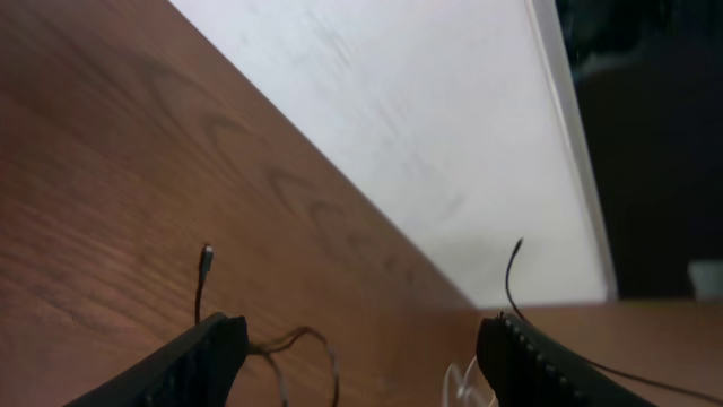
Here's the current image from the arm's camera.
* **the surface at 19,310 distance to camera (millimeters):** 275
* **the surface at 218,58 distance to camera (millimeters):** 477
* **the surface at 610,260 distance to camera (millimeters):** 890
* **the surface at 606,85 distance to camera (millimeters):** 518
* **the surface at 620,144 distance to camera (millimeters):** 605
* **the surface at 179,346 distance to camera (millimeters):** 73
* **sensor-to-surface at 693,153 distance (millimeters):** 599
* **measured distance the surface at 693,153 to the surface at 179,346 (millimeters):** 791
